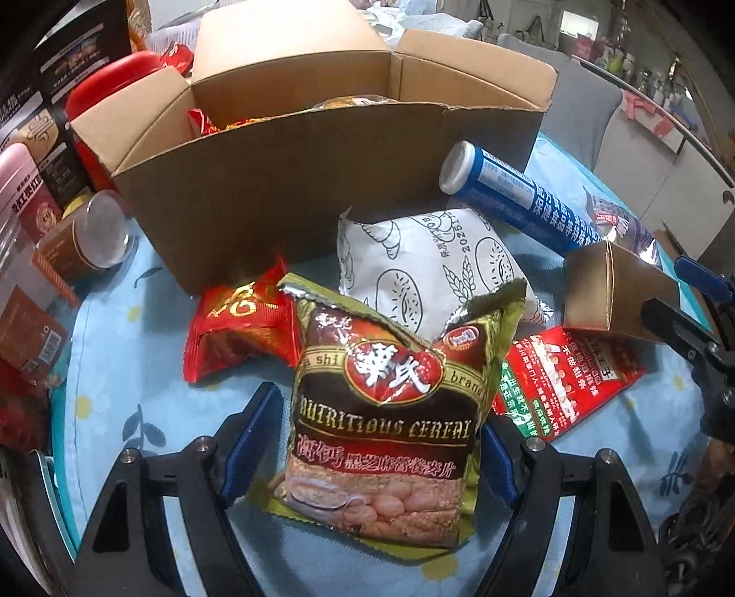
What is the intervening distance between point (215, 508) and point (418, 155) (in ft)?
0.491

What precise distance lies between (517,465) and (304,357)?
69mm

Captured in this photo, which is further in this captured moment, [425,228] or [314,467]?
[425,228]

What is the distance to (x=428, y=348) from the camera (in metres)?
0.076

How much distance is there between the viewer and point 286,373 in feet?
0.403

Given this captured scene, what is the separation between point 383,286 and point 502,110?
0.362ft

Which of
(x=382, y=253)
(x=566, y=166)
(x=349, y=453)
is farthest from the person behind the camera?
(x=566, y=166)

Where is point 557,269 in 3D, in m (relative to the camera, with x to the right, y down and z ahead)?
(0.133, -0.029, 0.162)

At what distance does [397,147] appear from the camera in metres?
0.108

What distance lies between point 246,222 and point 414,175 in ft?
0.274

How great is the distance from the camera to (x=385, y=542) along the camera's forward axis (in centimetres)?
7.3

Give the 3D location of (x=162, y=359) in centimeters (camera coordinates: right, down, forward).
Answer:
(-11.0, 2.6, 12.1)

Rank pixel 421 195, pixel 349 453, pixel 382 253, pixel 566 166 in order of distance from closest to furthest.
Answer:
pixel 349 453, pixel 382 253, pixel 421 195, pixel 566 166

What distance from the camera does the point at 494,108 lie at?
100mm

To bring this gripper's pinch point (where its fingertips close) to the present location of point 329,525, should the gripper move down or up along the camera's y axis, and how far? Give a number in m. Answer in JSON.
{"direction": "down", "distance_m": 0.037}

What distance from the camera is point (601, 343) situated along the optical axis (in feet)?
0.405

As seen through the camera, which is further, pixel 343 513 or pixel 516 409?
pixel 516 409

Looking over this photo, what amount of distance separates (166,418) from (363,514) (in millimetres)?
104

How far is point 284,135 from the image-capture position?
87 mm

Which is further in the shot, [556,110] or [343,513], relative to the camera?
[556,110]

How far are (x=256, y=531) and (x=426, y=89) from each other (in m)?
0.357

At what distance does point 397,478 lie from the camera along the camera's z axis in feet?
0.232

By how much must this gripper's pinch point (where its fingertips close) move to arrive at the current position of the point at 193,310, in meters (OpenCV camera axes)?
(-0.097, -0.035, 0.007)

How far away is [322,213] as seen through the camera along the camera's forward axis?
129mm

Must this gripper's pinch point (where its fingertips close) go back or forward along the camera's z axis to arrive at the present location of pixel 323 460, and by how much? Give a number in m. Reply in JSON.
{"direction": "back", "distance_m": 0.059}

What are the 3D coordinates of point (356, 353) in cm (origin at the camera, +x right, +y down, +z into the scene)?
(-0.3, 1.1, 7.3)

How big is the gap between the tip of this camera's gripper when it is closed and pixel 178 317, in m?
0.112
